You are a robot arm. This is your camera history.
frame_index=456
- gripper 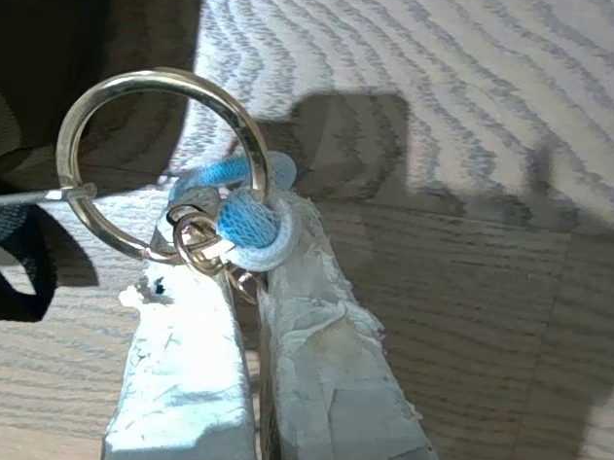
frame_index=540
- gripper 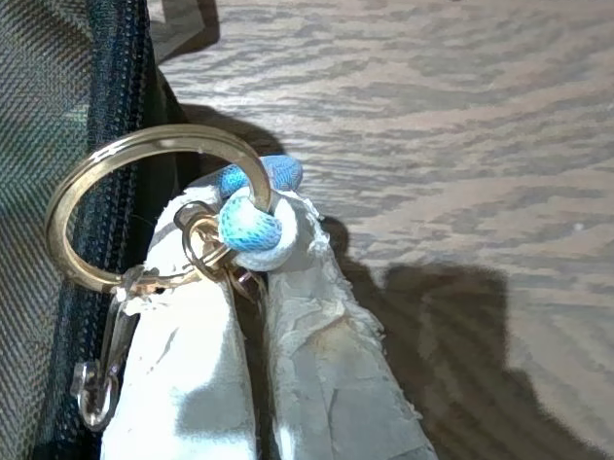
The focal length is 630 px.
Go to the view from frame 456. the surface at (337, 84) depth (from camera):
282mm
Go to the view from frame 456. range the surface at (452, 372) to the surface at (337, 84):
147mm
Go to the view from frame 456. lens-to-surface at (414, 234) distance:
300mm
